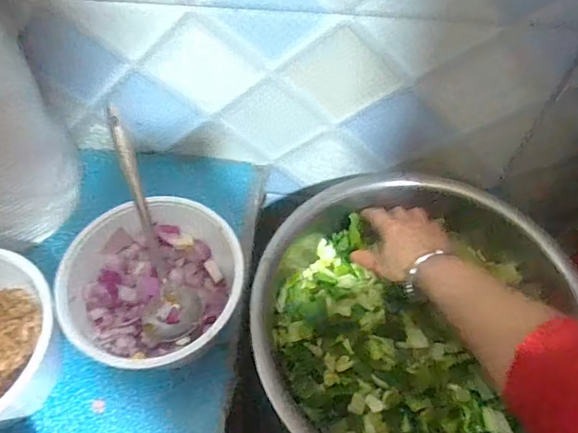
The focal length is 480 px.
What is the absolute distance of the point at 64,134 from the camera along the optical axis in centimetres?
54.5

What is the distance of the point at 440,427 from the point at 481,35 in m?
0.392

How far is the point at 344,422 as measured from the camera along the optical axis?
48.6 cm

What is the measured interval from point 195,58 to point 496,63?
31.4 centimetres

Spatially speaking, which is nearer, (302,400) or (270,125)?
(302,400)

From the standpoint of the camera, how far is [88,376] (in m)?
0.484

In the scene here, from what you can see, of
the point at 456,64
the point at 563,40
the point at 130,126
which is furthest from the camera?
the point at 130,126

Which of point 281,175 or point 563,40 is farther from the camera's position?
point 281,175

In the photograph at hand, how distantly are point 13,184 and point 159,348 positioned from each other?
0.781 feet

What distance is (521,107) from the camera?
1.729 feet

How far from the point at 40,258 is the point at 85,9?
0.290 meters

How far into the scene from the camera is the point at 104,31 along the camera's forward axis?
0.490 metres

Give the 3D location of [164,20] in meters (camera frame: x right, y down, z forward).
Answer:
(-0.126, -0.199, 0.476)

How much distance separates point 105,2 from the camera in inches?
18.18

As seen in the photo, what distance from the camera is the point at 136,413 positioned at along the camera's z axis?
46.5cm

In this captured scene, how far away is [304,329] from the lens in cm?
54.2

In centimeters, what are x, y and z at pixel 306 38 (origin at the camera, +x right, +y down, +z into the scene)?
(1.7, -17.9, 47.4)

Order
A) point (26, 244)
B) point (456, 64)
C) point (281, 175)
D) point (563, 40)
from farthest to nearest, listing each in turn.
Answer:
point (281, 175)
point (26, 244)
point (456, 64)
point (563, 40)

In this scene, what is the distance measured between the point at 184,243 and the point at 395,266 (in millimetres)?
222

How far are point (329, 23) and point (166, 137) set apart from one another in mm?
270

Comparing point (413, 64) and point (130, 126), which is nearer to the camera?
point (413, 64)

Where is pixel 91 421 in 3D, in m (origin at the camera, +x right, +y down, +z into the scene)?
(-0.192, 0.200, 0.462)

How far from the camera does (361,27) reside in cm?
45.3
